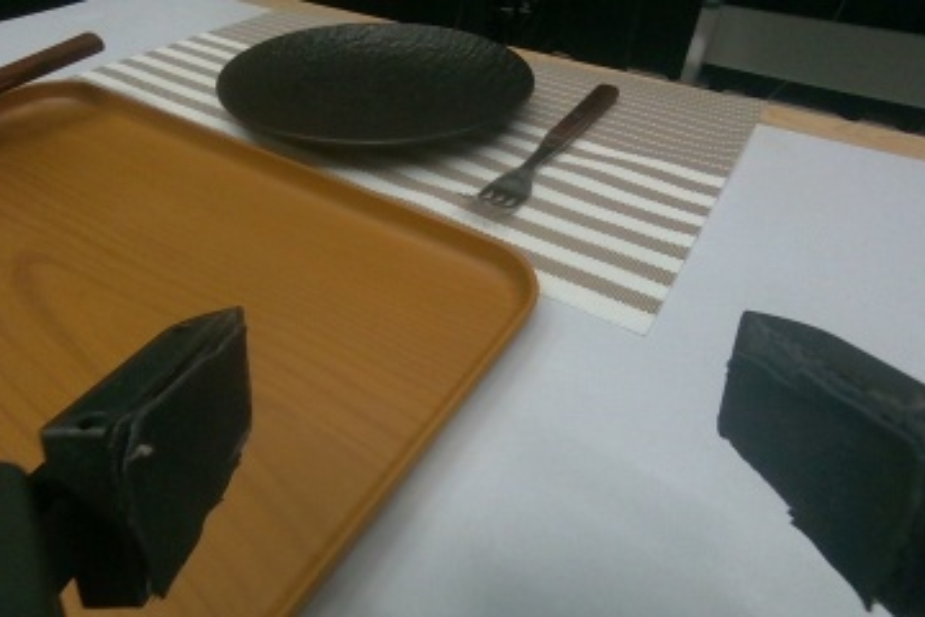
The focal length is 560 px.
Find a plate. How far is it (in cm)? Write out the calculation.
Pixel: (376, 78)
Edges: (217, 84), (533, 84)
Apparent span = 533 - 217 = 316 px
True span ~ 20.6 cm
Distance = focal length * true span / apparent span = 560 * 20.6 / 316 = 36.5 cm
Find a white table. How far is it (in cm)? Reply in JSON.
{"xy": [787, 217], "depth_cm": 29.7}
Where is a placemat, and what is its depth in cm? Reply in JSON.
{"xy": [641, 181], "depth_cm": 31.9}
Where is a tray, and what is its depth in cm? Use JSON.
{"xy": [145, 258], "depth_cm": 26.2}
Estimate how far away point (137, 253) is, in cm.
26.5
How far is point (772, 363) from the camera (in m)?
0.080
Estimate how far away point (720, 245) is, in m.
0.279
